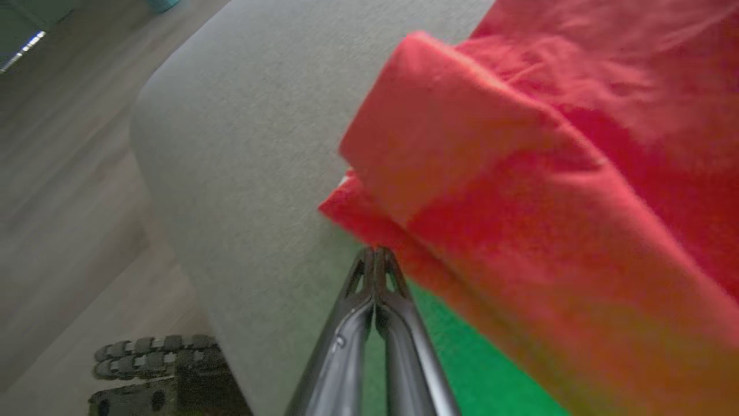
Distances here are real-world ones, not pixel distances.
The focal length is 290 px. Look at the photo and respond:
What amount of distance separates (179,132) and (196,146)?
3.6cm

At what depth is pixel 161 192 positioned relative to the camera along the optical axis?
0.748 feet

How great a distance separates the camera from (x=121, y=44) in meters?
1.44

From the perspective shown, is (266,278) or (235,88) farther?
(235,88)

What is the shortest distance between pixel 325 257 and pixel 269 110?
0.12 m

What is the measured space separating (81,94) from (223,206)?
189.6 cm

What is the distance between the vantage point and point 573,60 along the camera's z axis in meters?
0.13

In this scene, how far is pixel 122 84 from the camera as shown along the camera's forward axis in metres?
1.27

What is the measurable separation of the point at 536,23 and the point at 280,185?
0.16 m

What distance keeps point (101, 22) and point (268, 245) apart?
246.0 cm

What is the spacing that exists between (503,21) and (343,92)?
0.09 meters

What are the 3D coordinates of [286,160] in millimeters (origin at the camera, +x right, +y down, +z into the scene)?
(-50, -42, 169)

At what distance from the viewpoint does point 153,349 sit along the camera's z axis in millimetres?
477

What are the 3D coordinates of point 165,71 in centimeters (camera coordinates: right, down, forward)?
(-22.0, -17.2, 29.8)

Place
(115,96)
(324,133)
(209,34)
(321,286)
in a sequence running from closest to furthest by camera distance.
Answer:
(321,286)
(324,133)
(209,34)
(115,96)

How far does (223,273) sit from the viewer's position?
0.17 m

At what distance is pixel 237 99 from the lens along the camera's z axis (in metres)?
0.21

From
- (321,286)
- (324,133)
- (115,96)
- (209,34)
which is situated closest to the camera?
(321,286)

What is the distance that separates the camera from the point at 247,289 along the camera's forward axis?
0.522 ft

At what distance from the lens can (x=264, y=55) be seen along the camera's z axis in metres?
0.22

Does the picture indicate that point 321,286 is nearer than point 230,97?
Yes

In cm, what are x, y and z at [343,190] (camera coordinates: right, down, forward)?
(-1.4, -2.1, 14.3)
